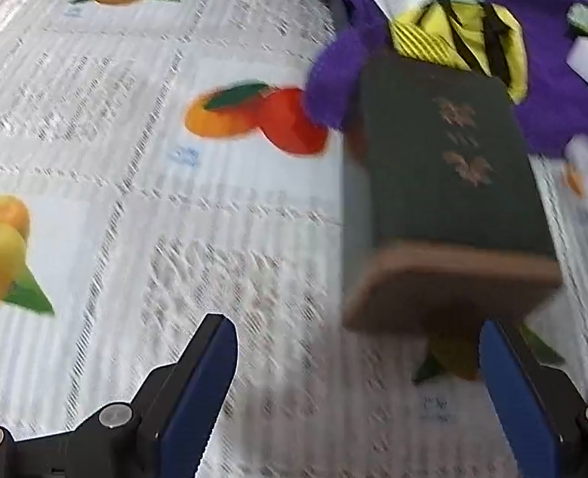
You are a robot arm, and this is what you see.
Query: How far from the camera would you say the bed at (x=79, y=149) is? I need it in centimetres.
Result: 22.7cm.
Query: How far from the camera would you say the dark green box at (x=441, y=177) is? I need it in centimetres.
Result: 16.9cm.
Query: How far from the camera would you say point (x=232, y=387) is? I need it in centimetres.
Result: 17.9cm.
